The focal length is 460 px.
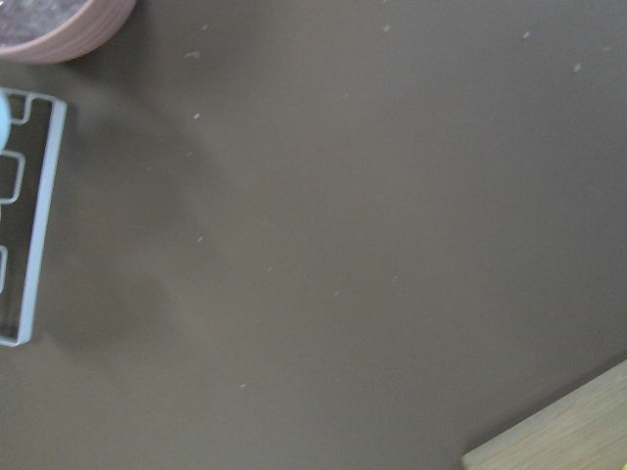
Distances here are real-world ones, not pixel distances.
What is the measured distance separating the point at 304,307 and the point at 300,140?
143mm

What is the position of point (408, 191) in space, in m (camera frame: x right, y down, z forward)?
(0.078, -0.039, 0.380)

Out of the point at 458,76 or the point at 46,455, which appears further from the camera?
the point at 46,455

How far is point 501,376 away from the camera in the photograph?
1.219ft

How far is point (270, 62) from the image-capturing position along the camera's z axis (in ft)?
1.285

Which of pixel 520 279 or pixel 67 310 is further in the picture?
pixel 67 310

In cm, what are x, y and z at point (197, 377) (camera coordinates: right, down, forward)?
(-10.1, 12.1, 39.4)

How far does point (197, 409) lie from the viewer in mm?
394

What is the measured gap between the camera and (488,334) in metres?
0.373

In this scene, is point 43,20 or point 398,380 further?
point 43,20

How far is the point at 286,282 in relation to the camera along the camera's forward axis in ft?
1.274

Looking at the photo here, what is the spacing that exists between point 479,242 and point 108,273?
32.0cm

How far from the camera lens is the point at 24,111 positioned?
1.319 feet

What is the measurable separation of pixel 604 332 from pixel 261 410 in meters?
0.289

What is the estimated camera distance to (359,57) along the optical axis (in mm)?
385

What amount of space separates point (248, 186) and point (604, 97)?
0.987 ft

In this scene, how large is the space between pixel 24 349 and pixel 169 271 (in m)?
0.153

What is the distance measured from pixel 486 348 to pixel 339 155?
0.200 metres

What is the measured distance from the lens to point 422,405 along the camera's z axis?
377mm

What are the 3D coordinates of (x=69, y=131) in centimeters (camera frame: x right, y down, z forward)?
(-22.0, -9.5, 40.8)

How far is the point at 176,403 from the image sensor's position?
0.396 meters
